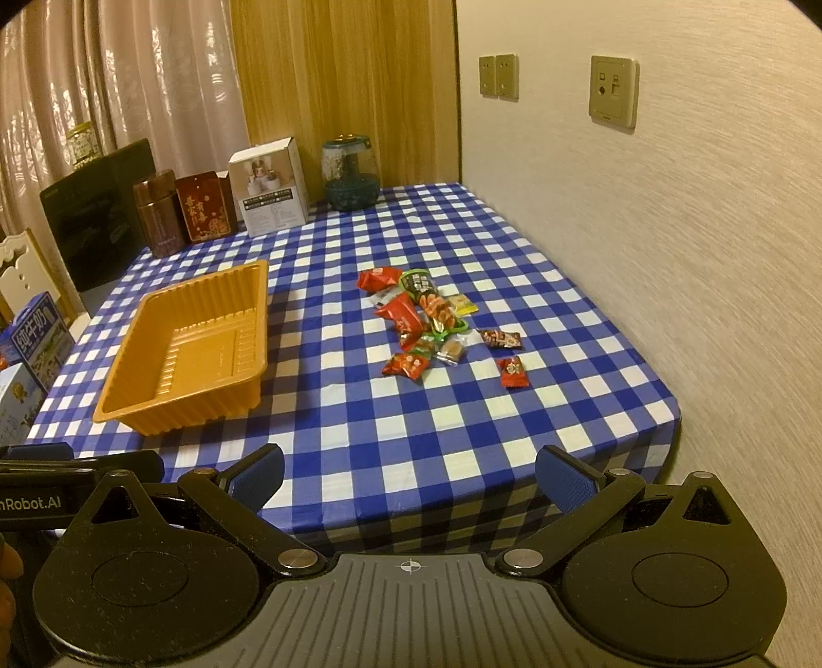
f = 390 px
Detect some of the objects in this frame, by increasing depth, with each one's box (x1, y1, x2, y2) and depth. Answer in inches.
beige wall socket: [589, 55, 640, 128]; 12.4 in
red snack packet: [498, 356, 530, 388]; 15.2 in
red snack packet: [382, 353, 429, 381]; 15.9 in
brown snack packet: [437, 337, 465, 365]; 16.7 in
green snack packet: [409, 333, 441, 359]; 17.0 in
red snack packet: [375, 292, 424, 351]; 17.6 in
yellow plastic basket: [93, 261, 268, 435]; 19.0 in
yellow snack packet: [447, 294, 478, 317]; 19.4 in
green snack packet: [400, 269, 468, 341]; 19.5 in
beige wall socket: [496, 54, 519, 100]; 20.4 in
red snack packet: [357, 267, 402, 293]; 21.2 in
beige wall socket: [479, 55, 497, 97]; 23.2 in
white cardboard box: [228, 137, 308, 236]; 27.6 in
glass jar: [322, 134, 380, 211]; 30.2 in

